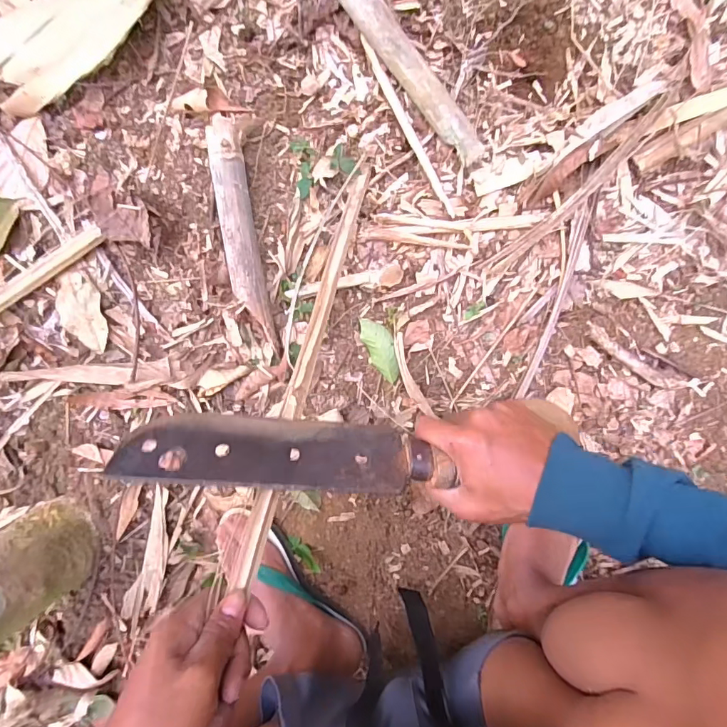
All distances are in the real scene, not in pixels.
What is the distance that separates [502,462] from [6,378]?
2.039ft

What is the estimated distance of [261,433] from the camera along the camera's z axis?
35.9 cm

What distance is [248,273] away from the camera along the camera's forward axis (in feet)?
1.752

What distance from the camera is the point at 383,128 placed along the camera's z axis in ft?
1.702

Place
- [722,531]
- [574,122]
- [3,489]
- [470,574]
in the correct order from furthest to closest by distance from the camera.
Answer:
1. [3,489]
2. [470,574]
3. [574,122]
4. [722,531]

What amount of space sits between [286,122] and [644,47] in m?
0.396

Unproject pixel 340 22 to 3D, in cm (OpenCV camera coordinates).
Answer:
(-2.6, -38.3, 50.8)

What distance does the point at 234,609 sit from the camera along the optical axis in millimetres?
304

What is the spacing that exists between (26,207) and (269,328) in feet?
1.148

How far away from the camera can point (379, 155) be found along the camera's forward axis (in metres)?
0.523

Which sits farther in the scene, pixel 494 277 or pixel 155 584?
pixel 155 584

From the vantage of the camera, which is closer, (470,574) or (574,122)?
(574,122)

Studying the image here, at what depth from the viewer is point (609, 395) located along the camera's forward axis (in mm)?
531

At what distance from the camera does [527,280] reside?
531mm

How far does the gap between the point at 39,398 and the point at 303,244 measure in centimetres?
40.8

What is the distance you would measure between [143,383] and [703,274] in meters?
0.677

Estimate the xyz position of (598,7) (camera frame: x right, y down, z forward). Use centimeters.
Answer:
(25.0, -37.9, 48.2)

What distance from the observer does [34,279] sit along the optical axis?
58.7 centimetres

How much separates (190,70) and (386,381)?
0.437 metres

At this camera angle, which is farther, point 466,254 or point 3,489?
point 3,489

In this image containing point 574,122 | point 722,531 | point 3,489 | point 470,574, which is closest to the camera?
point 722,531

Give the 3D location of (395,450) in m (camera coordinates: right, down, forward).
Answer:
(0.026, 0.071, 0.366)

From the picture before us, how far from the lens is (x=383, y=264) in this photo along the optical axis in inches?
20.66
